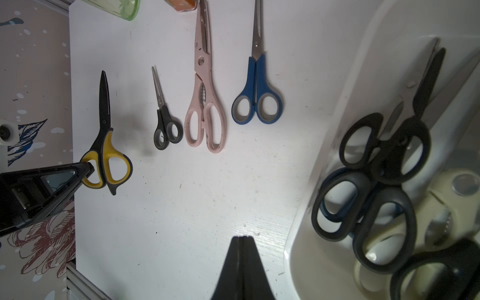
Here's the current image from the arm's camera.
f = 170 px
In the real scene, the pink scissors @ (204, 99) and the yellow-and-black steel scissors @ (102, 151) are separated by 16.4 centimeters, point to point.
The estimate for the length of the black handle @ (389, 195) is 6.3 centimeters.
Between the black handle @ (389, 195) and the pink scissors @ (204, 99), the one closer to the camera is the black handle.
